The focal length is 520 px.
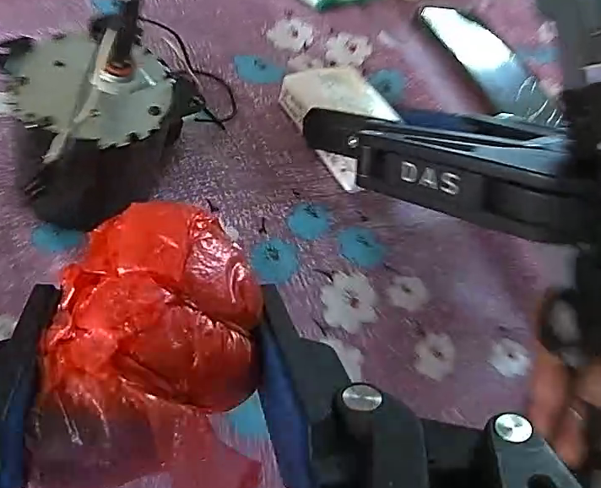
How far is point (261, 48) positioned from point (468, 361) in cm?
19.7

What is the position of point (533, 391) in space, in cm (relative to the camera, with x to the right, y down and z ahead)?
(9.6, 6.0, 18.7)

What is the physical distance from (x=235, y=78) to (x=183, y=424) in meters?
0.202

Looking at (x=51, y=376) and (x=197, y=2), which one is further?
(x=197, y=2)

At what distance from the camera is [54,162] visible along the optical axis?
14.6cm

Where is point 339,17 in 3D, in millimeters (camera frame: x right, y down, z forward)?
(31, -143, 313)

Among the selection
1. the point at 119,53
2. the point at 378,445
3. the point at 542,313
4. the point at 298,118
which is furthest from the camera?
the point at 298,118

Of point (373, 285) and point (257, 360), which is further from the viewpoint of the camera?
point (373, 285)

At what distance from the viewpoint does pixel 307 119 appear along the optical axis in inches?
9.29

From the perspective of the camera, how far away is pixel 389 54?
30.7 centimetres

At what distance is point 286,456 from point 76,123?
0.117 meters

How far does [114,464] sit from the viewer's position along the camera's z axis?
0.090 metres

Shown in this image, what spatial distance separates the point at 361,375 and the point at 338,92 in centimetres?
13.9

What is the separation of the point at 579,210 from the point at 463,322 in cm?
10.2

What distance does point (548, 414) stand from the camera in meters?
0.183

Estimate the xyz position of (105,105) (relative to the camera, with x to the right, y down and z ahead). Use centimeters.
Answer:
(-6.2, -4.4, 15.3)

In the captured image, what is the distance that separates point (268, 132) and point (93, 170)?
0.354 ft

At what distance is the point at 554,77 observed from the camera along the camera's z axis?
0.368 metres

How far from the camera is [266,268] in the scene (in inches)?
8.07

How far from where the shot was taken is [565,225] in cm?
13.3

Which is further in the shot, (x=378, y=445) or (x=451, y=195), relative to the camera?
(x=451, y=195)

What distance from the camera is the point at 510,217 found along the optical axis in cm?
14.2

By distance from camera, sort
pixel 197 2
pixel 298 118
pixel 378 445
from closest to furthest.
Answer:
1. pixel 378 445
2. pixel 298 118
3. pixel 197 2
